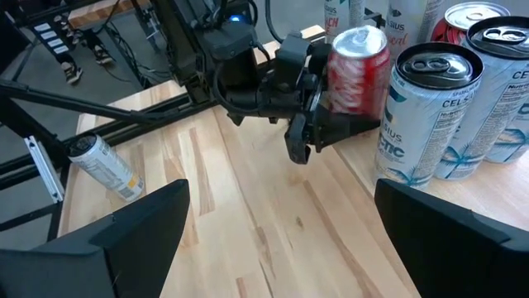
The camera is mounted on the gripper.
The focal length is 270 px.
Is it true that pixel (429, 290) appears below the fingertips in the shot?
Yep
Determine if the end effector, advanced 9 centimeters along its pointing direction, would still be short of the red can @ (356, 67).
Yep
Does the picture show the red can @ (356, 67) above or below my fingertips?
Above
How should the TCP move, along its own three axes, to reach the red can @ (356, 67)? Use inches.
3.2 right, 1.4 up and 7.0 forward
